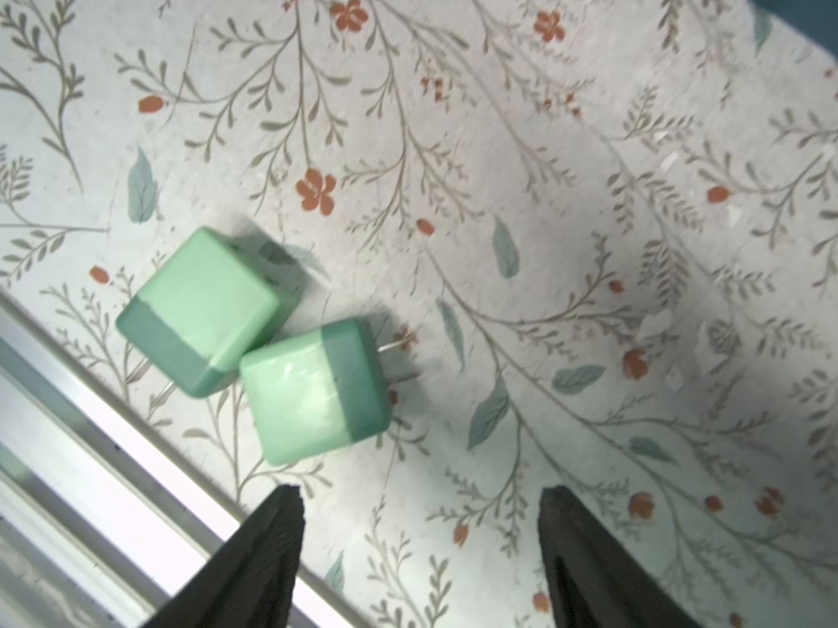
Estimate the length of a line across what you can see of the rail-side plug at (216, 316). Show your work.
Physical span ≈ 4.1 cm
Edge pixels: (162, 266), (253, 349)
Span in the image = √((253 - 162)² + (349 - 266)²) = 123 px
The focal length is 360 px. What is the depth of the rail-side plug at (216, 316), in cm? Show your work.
Distance from the camera = focal length × physical span / span in the image = 360 × 4.1 / 123 = 12.0 cm
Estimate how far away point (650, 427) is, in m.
0.16
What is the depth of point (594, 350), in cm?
15.8
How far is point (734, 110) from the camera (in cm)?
16.3
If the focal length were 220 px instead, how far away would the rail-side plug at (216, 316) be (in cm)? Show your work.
Distance from the camera = focal length × physical span / span in the image = 220 × 4.1 / 123 = 7.3 cm
